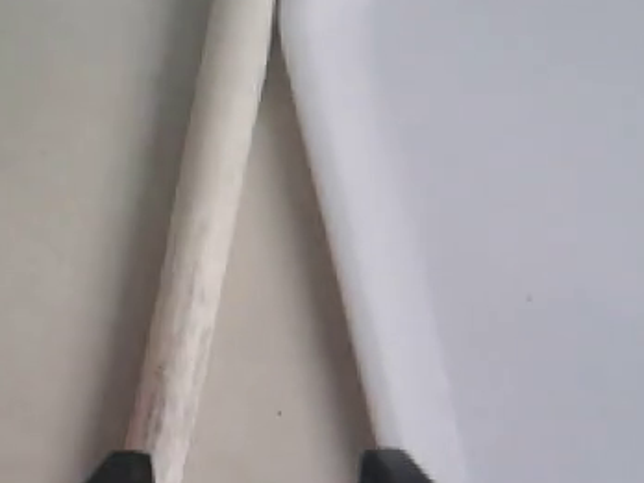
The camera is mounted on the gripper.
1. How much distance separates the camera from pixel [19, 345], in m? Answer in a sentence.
From where the picture was taken, pixel [19, 345] is about 0.200 m away.
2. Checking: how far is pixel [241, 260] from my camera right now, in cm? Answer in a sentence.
Pixel [241, 260] has a depth from the camera of 20.5 cm.
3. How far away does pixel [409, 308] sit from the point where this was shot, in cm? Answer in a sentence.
In this image, the depth of pixel [409, 308] is roughly 21.0 cm.
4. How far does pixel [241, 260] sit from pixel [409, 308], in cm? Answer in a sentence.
The distance from pixel [409, 308] to pixel [241, 260] is 4.0 cm.
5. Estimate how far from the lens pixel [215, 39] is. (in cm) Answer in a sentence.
The z-distance from the camera to pixel [215, 39] is 19.4 cm.
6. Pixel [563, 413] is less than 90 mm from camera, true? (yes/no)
no
